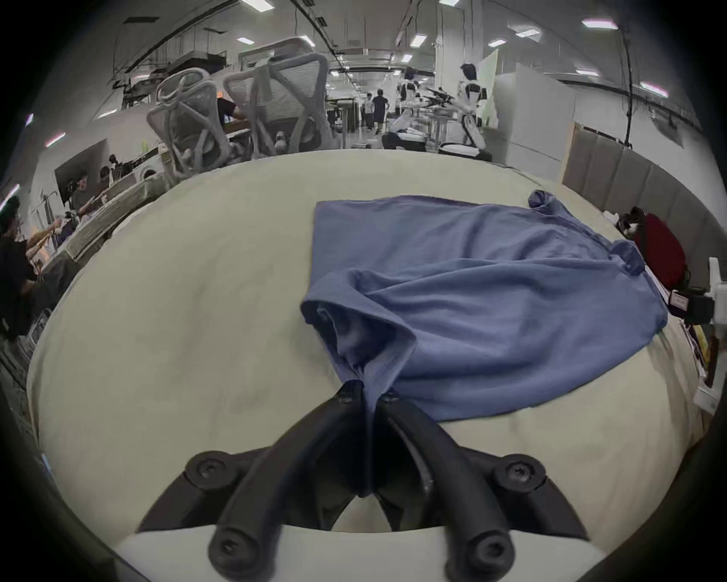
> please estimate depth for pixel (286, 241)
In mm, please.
242 millimetres.
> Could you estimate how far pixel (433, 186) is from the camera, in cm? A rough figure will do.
39 centimetres.
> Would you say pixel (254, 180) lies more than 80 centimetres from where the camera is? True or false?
False.
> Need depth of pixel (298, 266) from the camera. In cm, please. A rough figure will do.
21 centimetres.
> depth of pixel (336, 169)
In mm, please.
485 millimetres.
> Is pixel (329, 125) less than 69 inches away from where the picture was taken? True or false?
True.
